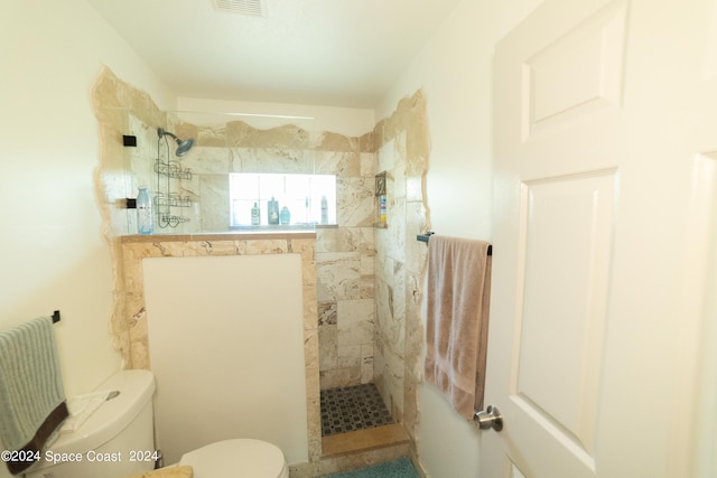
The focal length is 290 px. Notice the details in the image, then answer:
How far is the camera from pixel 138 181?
168 cm

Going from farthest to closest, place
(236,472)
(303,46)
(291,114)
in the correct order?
1. (291,114)
2. (303,46)
3. (236,472)

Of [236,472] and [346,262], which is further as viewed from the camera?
[346,262]

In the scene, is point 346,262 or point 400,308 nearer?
point 400,308

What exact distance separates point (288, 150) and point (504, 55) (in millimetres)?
1514

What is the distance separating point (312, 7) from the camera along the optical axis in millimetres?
1261

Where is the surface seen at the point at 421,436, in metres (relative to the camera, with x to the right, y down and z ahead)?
(0.38, 1.18, 1.71)

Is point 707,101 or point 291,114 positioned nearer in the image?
point 707,101

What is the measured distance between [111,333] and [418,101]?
1.98 meters

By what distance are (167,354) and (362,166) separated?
1928 millimetres

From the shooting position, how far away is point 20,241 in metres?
0.93

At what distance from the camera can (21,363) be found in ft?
2.87

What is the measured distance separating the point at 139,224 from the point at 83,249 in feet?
1.42

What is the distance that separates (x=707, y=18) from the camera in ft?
1.33

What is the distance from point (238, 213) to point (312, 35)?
3.86 feet

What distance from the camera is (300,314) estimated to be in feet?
5.41

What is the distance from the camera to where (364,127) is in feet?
8.32

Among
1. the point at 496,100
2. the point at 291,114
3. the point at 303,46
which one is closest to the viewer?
the point at 496,100

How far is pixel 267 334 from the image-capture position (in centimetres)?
163

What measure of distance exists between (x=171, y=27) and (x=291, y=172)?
94cm

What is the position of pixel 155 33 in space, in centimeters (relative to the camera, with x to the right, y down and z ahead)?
(-102, -104, 144)

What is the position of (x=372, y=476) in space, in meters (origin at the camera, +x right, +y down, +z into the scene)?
(0.09, 1.46, 1.76)

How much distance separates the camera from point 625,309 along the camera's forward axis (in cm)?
51
